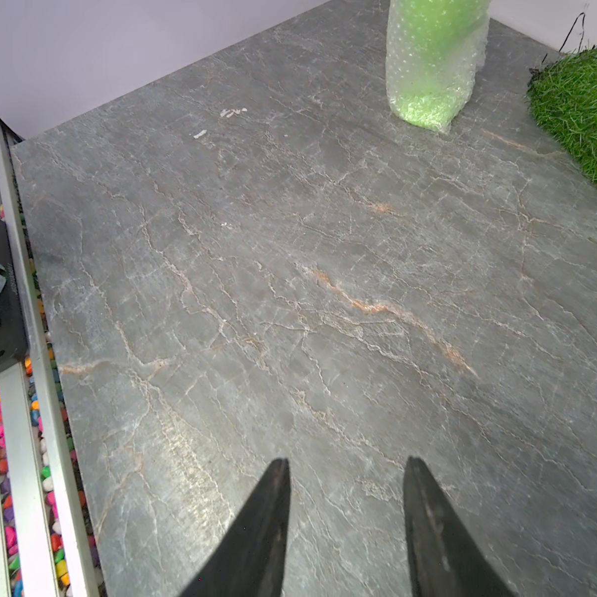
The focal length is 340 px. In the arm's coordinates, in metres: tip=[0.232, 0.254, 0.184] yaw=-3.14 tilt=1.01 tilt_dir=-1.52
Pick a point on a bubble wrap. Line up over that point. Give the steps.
Bubble wrap: at (435, 30)
Where the gripper would land: (361, 497)
Error right in the picture: about 0.077 m
Error up in the picture: about 0.347 m
Picture right, in the arm's axes = (cos(yaw), sin(yaw)) = (cos(-3.14), sin(-3.14)) = (-1.000, -0.002)
Picture up, in the arm's axes = (-sin(yaw), cos(yaw)) = (0.002, -1.000)
Move = error right * picture right + error up * picture up = 0.077 * (-1.000, -0.002) + 0.347 * (0.002, -1.000) = (-0.076, -0.347) m
Goal = tip + move = (0.232, 0.254) + (-0.076, -0.347) = (0.156, -0.093) m
Length of the move = sqrt((-0.076)^2 + (-0.347)^2) = 0.355 m
Lined up before moving (within 0.02 m)? 0.355 >= 0.02, so no
